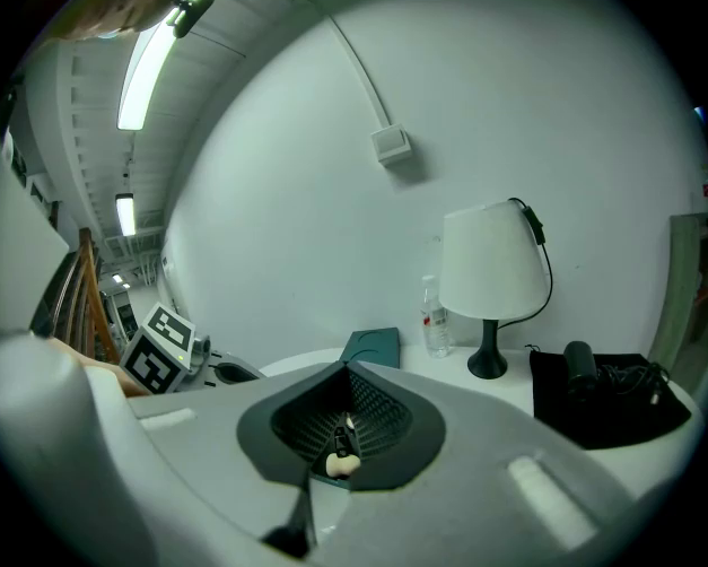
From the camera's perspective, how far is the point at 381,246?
47.4cm

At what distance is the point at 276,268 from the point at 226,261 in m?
0.476

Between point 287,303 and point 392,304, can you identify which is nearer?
point 392,304

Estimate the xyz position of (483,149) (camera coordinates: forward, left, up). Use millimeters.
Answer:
(290, -320, 322)

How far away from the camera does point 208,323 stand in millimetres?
1348

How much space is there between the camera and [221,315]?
3.619ft

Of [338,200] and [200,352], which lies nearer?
[200,352]

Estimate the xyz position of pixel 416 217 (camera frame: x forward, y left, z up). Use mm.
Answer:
(414, -163, 172)

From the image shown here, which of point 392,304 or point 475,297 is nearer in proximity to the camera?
point 475,297

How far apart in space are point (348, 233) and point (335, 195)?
0.406 feet

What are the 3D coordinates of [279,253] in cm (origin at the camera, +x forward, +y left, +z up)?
(65.1, 30.3, 12.1)

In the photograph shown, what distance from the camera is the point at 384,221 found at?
451 mm

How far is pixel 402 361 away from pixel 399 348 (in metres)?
0.042

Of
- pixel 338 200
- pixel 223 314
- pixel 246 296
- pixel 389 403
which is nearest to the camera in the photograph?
pixel 389 403

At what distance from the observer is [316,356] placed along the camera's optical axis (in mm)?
595

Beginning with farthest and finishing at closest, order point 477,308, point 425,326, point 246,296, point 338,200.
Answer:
point 246,296 > point 338,200 > point 425,326 > point 477,308

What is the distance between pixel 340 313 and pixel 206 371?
45.6 centimetres

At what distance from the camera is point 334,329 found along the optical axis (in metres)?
0.629

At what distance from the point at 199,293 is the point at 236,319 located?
73.9cm

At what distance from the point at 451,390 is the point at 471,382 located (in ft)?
1.218

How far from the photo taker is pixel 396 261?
46.7cm

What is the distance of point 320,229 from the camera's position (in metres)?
0.541

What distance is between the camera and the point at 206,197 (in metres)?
0.850
